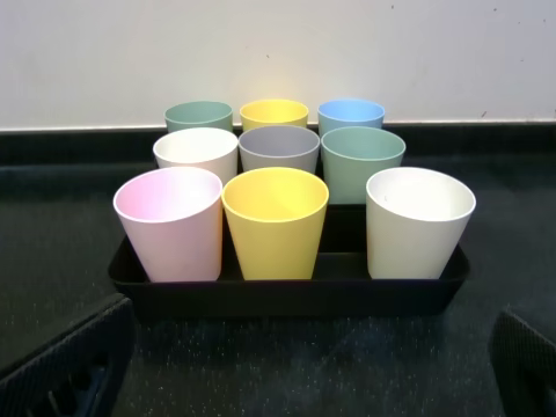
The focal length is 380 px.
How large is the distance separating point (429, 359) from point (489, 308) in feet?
0.247

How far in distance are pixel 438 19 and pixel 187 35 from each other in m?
0.287

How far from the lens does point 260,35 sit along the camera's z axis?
0.426m

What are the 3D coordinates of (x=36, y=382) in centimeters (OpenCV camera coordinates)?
(-4.1, 3.0, 6.6)

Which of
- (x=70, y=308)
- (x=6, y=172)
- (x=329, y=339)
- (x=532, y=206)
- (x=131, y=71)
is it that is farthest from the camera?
(x=6, y=172)

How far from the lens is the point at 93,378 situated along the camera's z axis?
0.084 metres

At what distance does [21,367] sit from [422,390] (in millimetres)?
229

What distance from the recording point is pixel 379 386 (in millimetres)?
233

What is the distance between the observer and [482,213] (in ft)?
1.285

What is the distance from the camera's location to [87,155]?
49.0 cm

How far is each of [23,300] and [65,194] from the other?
0.557 feet

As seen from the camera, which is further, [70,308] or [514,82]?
[514,82]

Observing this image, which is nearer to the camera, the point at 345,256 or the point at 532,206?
the point at 345,256

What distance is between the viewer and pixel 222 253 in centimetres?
30.6

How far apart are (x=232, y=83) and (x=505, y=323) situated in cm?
42.0

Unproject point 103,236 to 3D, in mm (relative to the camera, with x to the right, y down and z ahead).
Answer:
(-169, 28, 372)

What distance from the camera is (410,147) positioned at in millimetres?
486

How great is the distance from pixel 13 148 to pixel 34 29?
0.495ft

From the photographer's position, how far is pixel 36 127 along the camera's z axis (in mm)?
482

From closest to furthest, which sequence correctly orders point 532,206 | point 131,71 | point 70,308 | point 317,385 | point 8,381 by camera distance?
point 8,381 → point 317,385 → point 70,308 → point 532,206 → point 131,71

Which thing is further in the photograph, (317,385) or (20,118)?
(20,118)

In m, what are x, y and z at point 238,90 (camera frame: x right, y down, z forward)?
(-0.047, -0.143, 0.458)

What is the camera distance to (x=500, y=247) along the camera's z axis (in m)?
0.346
